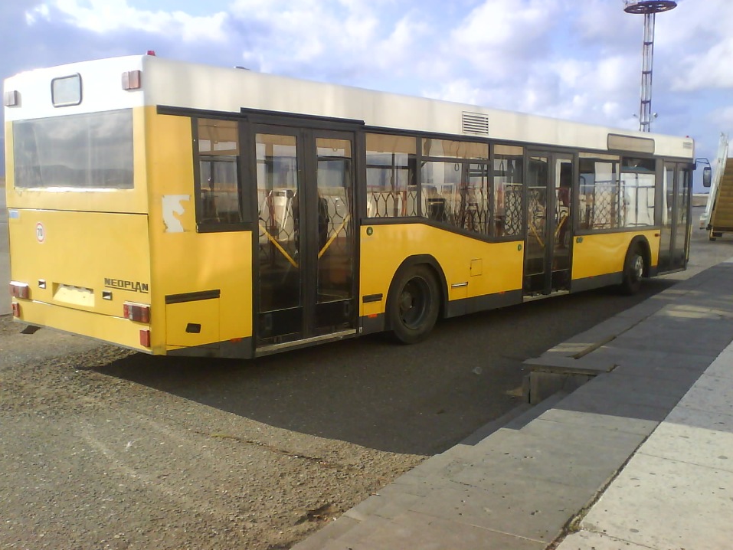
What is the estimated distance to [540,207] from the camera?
1089cm

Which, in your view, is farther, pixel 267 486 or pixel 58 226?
pixel 58 226

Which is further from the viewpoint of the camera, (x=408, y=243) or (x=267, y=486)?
(x=408, y=243)

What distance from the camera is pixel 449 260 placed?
30.2 feet

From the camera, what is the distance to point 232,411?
20.4ft

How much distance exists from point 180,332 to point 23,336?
11.4 feet

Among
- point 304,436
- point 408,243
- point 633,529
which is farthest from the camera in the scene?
point 408,243

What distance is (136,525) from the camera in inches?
160

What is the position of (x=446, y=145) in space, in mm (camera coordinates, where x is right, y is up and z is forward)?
(997, 1609, 9070)

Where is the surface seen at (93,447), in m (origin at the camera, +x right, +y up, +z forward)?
(-1.96, -1.24, 5.25)

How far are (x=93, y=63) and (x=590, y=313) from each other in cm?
817

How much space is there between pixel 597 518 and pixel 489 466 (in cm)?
89

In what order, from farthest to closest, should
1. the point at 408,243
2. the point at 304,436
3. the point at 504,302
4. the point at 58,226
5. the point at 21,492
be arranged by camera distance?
the point at 504,302, the point at 408,243, the point at 58,226, the point at 304,436, the point at 21,492

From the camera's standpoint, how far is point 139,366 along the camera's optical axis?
751 centimetres

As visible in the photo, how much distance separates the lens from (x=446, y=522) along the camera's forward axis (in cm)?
379

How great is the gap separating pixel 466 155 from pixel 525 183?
149 centimetres

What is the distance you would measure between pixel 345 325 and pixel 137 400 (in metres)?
2.38

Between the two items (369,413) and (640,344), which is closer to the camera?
(369,413)

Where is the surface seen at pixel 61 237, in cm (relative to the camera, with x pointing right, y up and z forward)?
(-288, 36, 692)

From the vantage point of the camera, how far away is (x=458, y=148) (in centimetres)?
925

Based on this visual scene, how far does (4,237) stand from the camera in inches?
865

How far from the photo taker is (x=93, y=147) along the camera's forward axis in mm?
6517

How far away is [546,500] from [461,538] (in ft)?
2.27
